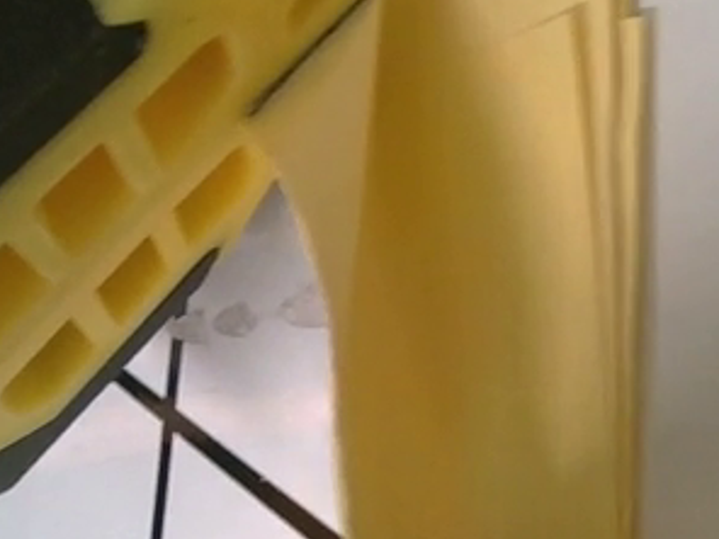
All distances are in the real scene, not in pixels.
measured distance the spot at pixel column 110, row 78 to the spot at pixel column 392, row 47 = 42 millimeters
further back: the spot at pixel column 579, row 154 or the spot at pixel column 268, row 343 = The spot at pixel column 268, row 343
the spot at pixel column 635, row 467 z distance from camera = 86 millimeters
